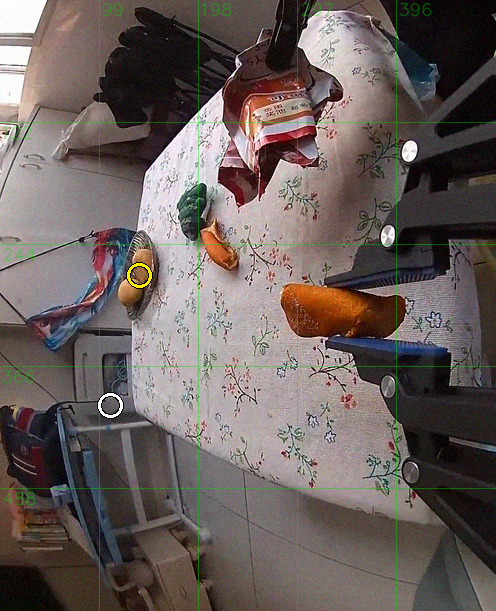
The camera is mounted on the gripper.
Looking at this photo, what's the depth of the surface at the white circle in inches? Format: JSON {"estimate_in": 43.8}
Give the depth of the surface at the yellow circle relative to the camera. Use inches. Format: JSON {"estimate_in": 16.7}
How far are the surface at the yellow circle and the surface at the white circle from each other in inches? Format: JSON {"estimate_in": 37.7}
